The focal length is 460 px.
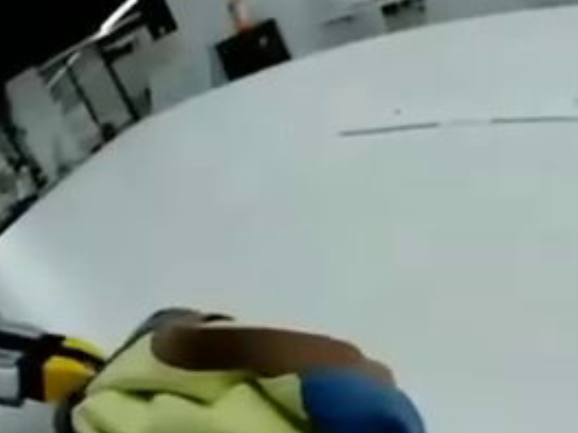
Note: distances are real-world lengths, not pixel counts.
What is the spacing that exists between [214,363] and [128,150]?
1.269 meters

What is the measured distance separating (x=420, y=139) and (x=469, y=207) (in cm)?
14.3

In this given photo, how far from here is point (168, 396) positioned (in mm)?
185

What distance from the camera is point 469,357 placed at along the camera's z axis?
0.181 m

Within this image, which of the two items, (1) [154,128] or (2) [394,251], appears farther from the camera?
(1) [154,128]

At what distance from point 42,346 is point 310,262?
206 mm

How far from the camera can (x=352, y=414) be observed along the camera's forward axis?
4.81 inches

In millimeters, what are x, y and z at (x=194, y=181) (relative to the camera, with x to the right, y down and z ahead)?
(-129, -50, 628)

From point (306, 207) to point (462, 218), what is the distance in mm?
147

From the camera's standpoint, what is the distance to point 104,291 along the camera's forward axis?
45.4cm

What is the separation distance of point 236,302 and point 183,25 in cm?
337.0

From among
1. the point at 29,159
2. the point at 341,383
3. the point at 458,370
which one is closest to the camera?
the point at 341,383

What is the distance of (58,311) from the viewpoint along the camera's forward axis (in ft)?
1.599

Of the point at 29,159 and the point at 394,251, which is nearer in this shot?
the point at 394,251

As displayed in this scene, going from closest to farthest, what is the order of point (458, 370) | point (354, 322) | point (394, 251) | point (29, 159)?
point (458, 370) < point (354, 322) < point (394, 251) < point (29, 159)

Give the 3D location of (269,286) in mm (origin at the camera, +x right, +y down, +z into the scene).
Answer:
(-13, 46, 307)

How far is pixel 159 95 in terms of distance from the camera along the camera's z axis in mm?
1882

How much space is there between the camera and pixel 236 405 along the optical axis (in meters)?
0.160

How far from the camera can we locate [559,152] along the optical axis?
0.960ft

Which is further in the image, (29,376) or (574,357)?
(29,376)

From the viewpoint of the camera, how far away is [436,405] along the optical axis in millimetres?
168

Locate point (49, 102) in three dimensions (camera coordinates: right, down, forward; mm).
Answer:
(-3038, -1526, 5224)
